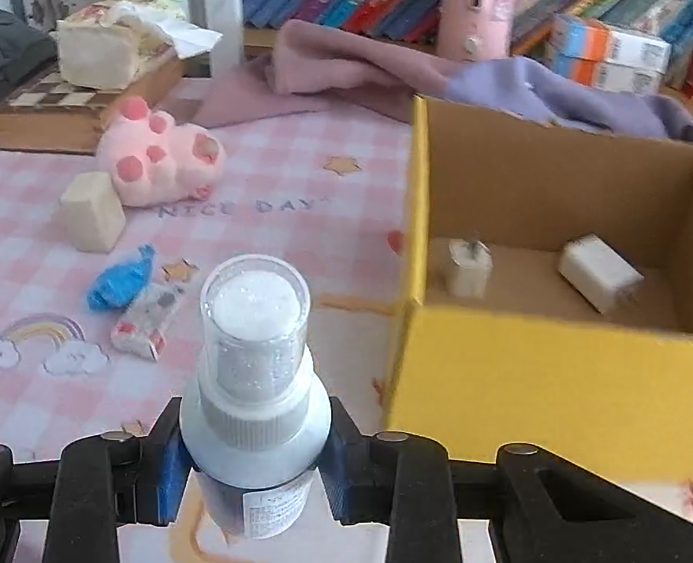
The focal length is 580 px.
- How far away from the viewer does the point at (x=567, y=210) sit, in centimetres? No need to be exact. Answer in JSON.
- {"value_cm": 44}
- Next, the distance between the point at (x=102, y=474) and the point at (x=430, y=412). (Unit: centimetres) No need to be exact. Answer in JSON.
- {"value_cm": 22}
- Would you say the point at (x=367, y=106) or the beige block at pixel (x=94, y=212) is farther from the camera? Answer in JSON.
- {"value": "point at (x=367, y=106)"}
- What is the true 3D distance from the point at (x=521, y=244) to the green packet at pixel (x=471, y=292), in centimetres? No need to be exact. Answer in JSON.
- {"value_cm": null}
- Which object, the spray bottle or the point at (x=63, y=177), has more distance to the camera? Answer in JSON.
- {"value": "point at (x=63, y=177)"}
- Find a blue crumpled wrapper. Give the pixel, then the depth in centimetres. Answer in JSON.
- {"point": [121, 283], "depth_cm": 38}
